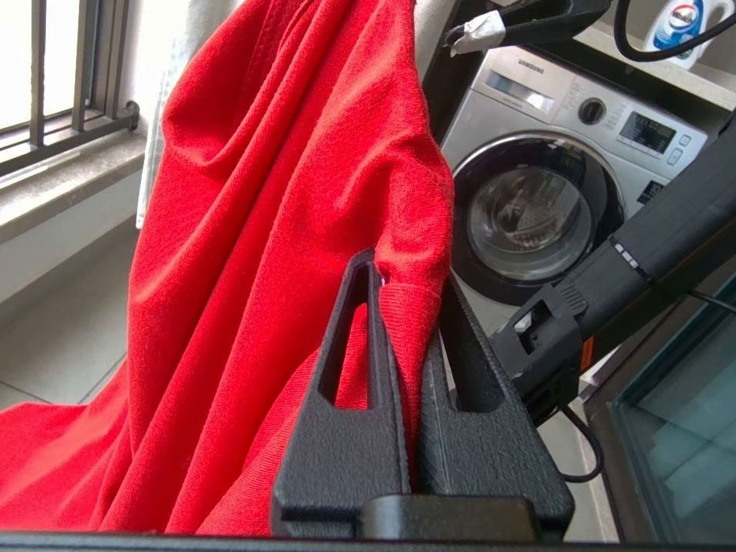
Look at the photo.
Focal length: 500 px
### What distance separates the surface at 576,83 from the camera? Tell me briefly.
I'd estimate 114.4 cm.

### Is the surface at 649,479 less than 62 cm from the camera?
Nope

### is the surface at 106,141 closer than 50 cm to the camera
Nope

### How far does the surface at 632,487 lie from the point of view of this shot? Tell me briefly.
It's 124.6 cm away.

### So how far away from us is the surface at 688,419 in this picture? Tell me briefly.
129.8 cm or so.

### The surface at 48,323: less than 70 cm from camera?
Nope

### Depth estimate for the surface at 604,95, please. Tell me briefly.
Estimated at 115.2 cm.

